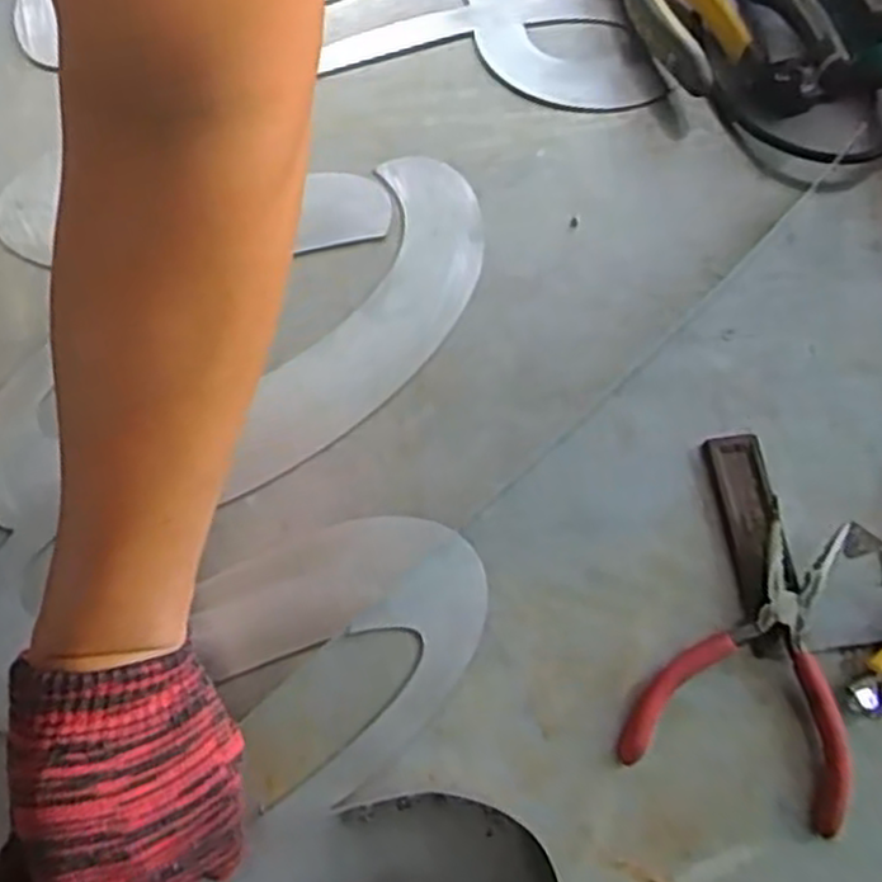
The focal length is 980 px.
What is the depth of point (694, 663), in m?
0.476
